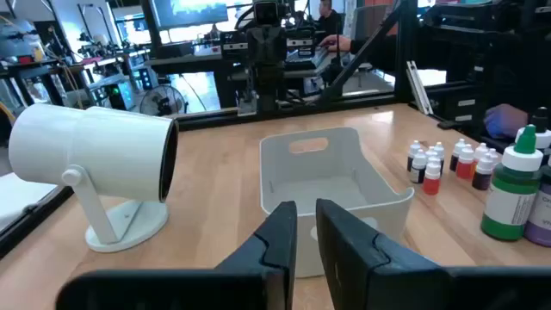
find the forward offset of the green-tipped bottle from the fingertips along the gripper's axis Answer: 13.6cm forward.
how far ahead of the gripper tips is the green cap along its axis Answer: Looks like 13.9cm.
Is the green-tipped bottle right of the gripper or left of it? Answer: Pretty sure it's right.
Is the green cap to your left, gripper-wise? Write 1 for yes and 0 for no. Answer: 0
